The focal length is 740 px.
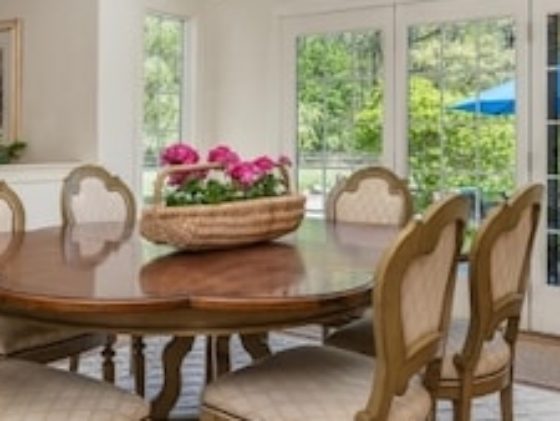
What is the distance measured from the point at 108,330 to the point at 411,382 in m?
0.83

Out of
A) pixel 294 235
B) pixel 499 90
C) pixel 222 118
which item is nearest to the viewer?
pixel 294 235

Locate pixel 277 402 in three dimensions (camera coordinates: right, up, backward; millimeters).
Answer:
(-17, -479, -1948)

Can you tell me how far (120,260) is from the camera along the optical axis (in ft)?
7.37

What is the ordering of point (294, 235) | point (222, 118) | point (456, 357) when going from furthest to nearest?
point (222, 118), point (294, 235), point (456, 357)

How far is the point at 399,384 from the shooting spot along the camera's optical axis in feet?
5.94

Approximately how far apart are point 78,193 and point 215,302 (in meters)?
1.75

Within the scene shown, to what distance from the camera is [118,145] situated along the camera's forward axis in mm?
4564

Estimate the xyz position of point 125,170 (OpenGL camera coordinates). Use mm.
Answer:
(-996, 262, -4631)

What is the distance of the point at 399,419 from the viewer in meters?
1.92

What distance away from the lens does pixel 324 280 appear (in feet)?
6.58

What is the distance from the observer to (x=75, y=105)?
178 inches

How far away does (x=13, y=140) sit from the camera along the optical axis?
4.86 meters

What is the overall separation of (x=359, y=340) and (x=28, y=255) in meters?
1.18

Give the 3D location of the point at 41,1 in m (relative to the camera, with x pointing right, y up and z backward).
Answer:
(-1.59, 1.39, -4.66)

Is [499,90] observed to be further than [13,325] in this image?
Yes

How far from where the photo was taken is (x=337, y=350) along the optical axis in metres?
2.47

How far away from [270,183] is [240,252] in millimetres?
296

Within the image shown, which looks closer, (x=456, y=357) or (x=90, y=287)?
(x=90, y=287)

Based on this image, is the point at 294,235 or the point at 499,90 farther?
the point at 499,90

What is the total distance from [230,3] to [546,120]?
7.67 ft

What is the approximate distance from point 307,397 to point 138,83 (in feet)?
10.3

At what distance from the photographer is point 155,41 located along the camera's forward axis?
495 centimetres
